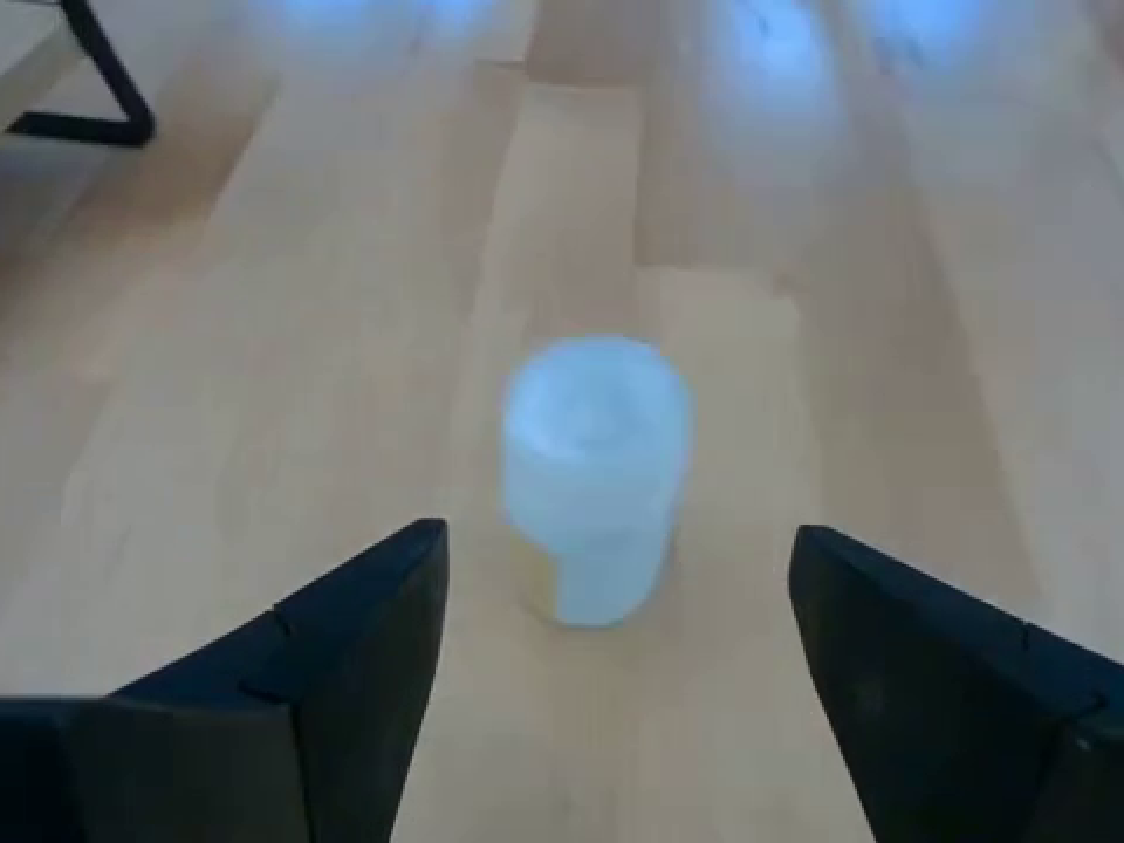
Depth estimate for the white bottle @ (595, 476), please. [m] Its depth is about 0.122 m.
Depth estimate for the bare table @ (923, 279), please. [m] Its depth is about 0.229 m.
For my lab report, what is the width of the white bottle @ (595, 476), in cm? Something like 3.1 cm.
